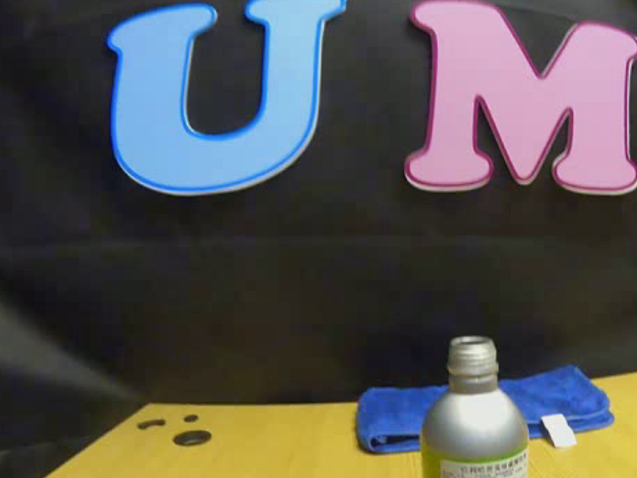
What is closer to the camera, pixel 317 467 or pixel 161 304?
pixel 317 467

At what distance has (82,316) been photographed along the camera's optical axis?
1.946ft

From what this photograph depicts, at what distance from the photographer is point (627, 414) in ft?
1.429

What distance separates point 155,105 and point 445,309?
1.668 ft

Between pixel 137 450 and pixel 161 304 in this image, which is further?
pixel 161 304

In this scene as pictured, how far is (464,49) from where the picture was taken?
20.26 inches

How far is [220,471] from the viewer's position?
42.6 cm

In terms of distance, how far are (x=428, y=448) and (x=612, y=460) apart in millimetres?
297

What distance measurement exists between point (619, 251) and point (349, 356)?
452mm

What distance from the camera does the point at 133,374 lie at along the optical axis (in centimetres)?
61.7

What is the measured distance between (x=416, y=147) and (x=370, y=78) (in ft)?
0.393

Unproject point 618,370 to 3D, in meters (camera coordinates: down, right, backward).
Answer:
(0.249, 0.498, -0.588)

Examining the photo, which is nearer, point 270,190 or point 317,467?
point 317,467

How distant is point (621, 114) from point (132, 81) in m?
0.690

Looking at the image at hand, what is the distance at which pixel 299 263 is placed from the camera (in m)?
0.581

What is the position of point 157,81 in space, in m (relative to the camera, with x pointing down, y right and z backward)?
(-0.241, -0.232, -0.540)

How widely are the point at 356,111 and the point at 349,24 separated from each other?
14.2 cm

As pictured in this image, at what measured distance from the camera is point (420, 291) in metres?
0.580

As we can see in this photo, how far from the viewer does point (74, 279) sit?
1.911 feet

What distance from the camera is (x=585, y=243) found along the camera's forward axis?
22.08 inches

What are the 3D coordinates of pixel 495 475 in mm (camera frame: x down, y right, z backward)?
(140, 85, -185)
